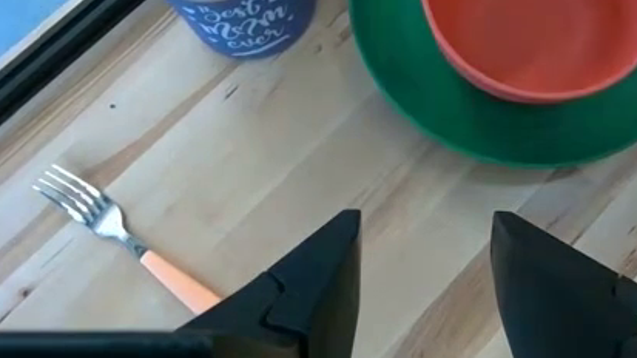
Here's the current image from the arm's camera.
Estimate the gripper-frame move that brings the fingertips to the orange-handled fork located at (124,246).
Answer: left: 0.201 m; down: 0.132 m; forward: 0.214 m
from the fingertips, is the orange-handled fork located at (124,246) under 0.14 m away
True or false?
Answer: false
